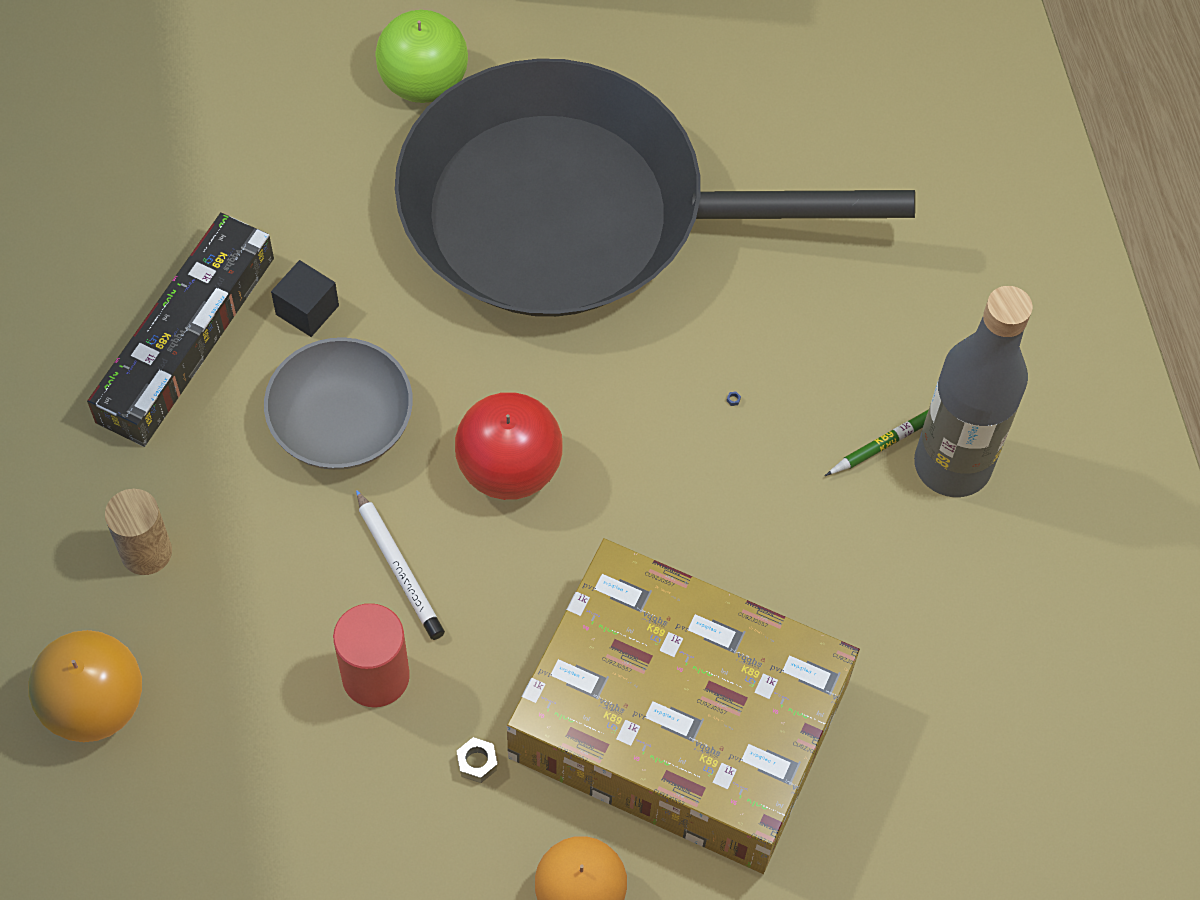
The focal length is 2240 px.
Q: Tell me which of pixel [1161, 67] and the nut at [477, 748] is more distant from the lens.
A: pixel [1161, 67]
Q: how far is the cube at [305, 298] from the nut at [477, 748] in real life
I need it in m.
A: 0.38 m
Q: If I drew a straight line from pixel [310, 23] to pixel [1161, 67], how long would it be, in m?
A: 1.21 m
Q: Tell me the distance from the camera to the box at [681, 704]. I need it in m.
A: 1.54 m
Q: What's the depth to the bowl at [338, 403], in m?
A: 1.71 m
Q: what depth is the cube at [305, 298] at
I need it in m.
A: 1.71 m
Q: Which is the more distant of pixel [310, 23] and pixel [110, 664]?
A: pixel [310, 23]
